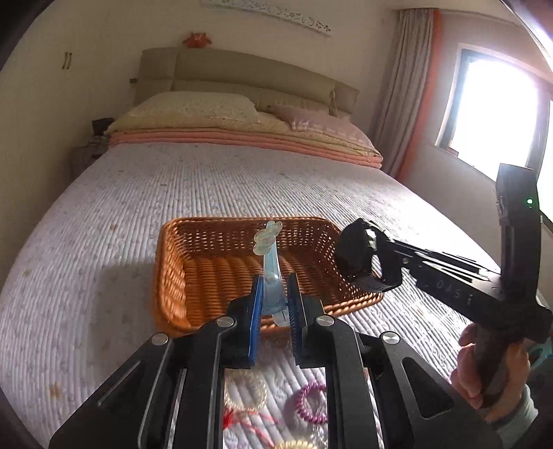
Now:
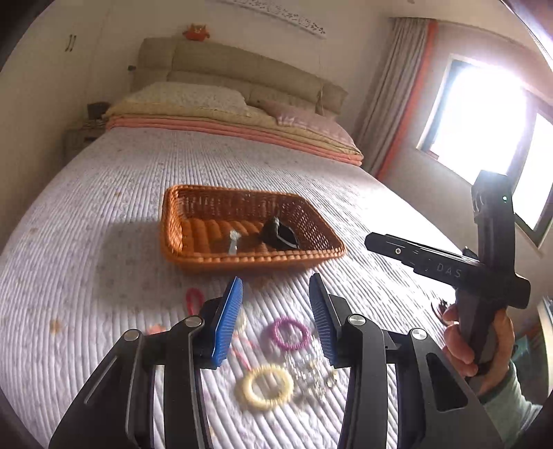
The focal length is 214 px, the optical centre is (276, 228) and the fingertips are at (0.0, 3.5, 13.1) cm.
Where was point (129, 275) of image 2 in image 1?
[125, 337]
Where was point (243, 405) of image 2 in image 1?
out of view
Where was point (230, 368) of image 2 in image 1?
[249, 445]
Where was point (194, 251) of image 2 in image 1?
[198, 306]
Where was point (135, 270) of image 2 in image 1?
[132, 331]
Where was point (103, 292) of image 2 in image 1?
[99, 356]
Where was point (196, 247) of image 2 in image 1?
[202, 298]
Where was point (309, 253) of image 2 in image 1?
[343, 305]
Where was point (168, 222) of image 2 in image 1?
[163, 276]
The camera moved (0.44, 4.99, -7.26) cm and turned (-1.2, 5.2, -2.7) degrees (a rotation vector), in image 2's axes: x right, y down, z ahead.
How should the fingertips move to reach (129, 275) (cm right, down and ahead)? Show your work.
In image 1: (125, 337)
Lens distortion: too large to triangulate
Depth by eye ≈ 23.7 cm
Right of the camera ≈ -20.2 cm
Down from the camera ≈ 6.4 cm
From the fingertips = (right, down, depth) − fingertips = (-20.2, 6.4, 23.7) − (0.0, 3.5, 13.1) = (-20.2, 2.9, 10.6) cm
Between the fingers? no
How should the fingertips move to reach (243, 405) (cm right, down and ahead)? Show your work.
In image 1: out of view, so can't triangulate
Depth by eye ≈ 16.0 cm
Right of the camera ≈ -3.4 cm
Down from the camera ≈ 18.2 cm
From the fingertips = (right, down, depth) − fingertips = (-3.4, 18.2, 16.0) − (0.0, 3.5, 13.1) = (-3.4, 14.7, 2.9) cm
Between the fingers? no
